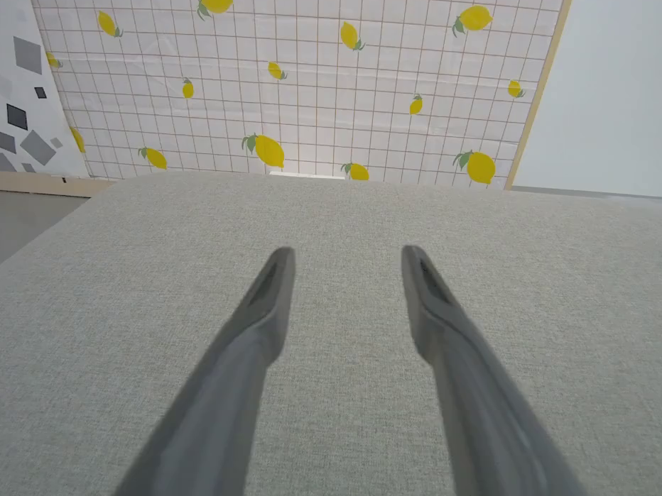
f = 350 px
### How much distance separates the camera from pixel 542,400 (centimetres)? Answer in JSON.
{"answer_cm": 21}

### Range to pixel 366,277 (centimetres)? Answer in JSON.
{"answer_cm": 29}

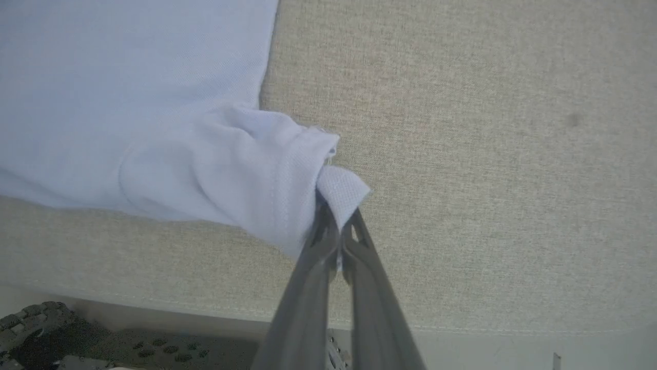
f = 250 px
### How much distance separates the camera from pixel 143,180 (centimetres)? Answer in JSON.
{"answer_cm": 12}

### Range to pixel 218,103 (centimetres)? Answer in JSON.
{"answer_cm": 14}

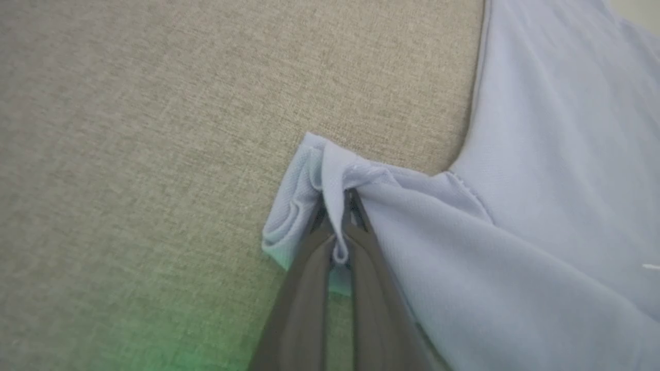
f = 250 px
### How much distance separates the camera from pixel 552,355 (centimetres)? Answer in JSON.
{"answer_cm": 9}

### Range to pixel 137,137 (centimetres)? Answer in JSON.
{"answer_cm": 9}

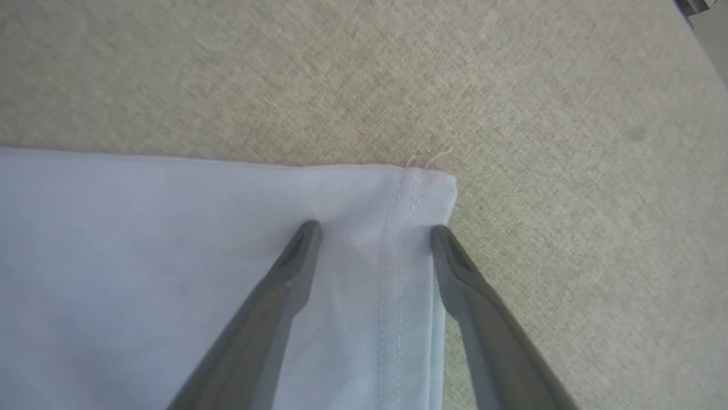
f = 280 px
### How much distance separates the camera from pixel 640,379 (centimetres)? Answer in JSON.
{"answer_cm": 13}

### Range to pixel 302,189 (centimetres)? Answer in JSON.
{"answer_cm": 10}

